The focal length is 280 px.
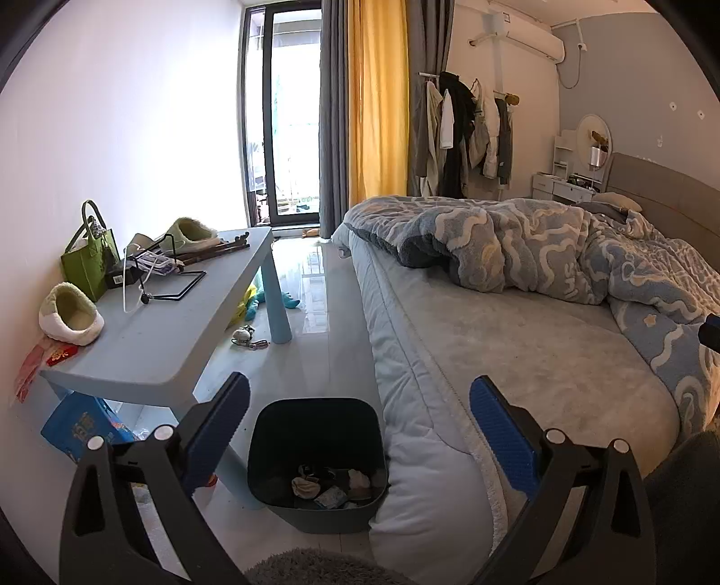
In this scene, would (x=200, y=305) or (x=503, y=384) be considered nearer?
(x=503, y=384)

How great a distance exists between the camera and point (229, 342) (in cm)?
106.3

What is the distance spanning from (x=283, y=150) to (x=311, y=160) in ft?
0.886

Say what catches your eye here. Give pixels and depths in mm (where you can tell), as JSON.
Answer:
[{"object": "blue bench", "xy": [180, 333], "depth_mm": 378}, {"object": "bed", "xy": [518, 342], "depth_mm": 360}, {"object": "blue box", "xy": [86, 425]}, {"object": "green-and-white slipper", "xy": [70, 315]}, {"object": "dark trash bin", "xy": [317, 464], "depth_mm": 585}, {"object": "red packet", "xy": [61, 356]}]

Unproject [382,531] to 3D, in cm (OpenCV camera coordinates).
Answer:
(3.3, 30.2, 26.3)

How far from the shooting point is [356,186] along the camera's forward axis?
6.411 ft

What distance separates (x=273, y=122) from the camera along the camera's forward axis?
193.8 centimetres

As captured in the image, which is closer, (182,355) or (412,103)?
(182,355)

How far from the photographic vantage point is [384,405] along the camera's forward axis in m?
0.525

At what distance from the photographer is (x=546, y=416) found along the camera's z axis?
239mm

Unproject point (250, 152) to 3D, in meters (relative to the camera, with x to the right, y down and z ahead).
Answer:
(-0.928, -1.264, 2.032)

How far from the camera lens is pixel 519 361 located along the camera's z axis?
0.322m

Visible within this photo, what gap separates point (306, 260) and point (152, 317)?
1433 millimetres

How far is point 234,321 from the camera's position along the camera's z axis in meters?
1.156

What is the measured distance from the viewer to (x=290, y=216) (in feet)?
7.875

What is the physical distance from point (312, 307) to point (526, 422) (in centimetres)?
126.5

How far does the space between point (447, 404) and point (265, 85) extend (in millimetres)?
2553

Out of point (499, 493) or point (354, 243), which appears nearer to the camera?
point (499, 493)
